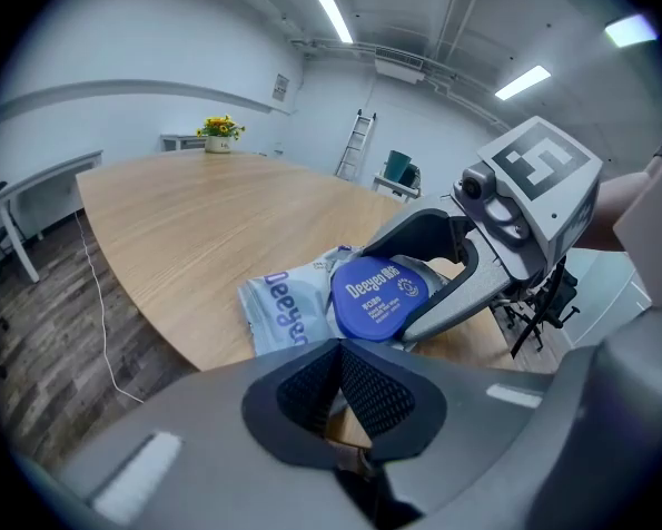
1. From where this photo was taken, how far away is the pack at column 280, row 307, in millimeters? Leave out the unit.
105
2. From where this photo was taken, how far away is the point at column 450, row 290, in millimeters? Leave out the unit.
100
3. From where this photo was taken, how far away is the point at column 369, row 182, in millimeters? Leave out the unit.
3599
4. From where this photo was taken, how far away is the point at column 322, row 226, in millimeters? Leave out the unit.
256
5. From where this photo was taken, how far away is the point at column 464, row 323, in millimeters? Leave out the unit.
163
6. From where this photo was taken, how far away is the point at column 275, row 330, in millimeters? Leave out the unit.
98
